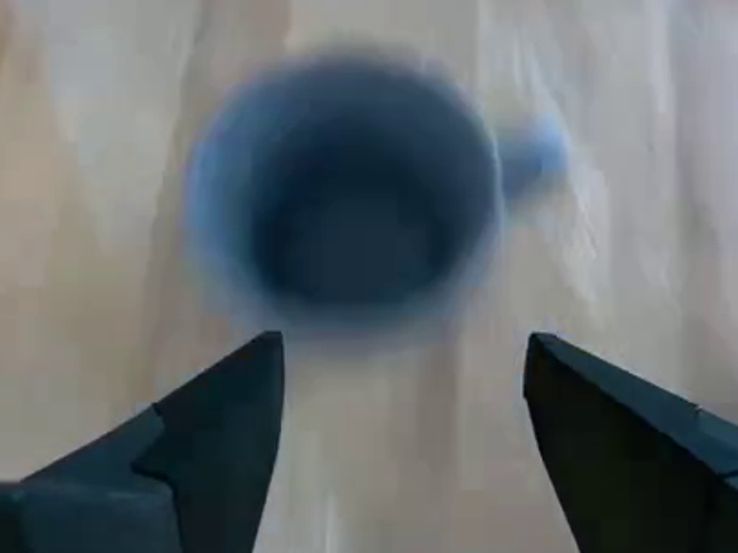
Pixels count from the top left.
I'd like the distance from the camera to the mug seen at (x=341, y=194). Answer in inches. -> ~9.6 inches
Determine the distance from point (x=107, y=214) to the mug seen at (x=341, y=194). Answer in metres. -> ~0.098 metres
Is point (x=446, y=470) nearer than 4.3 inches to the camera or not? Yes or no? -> no
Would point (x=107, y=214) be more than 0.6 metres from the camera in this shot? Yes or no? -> no
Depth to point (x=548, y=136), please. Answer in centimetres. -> ~24.5 centimetres
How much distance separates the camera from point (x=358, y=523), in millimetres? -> ~229 millimetres
